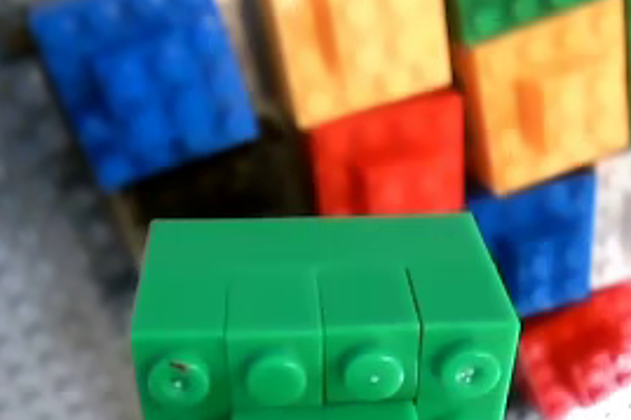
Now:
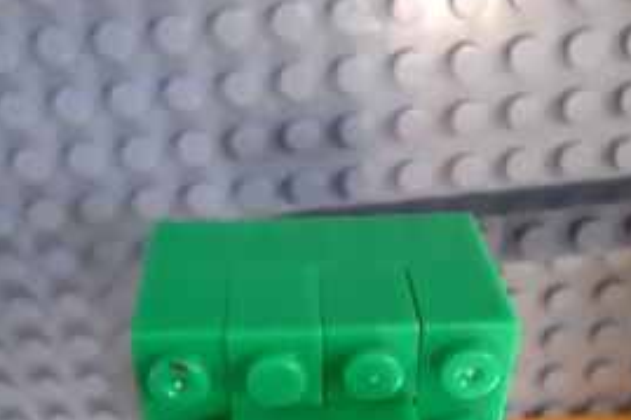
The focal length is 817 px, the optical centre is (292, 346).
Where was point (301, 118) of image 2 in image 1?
out of view
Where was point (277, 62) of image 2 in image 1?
out of view
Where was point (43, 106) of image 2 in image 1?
out of view
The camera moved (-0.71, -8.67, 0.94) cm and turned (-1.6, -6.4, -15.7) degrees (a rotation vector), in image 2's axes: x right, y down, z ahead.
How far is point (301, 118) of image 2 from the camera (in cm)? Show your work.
Match in image 1: out of view, so can't triangulate
Depth ~ 11.1 cm
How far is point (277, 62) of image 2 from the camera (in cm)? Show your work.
Match in image 1: out of view, so can't triangulate
Depth ~ 10.7 cm
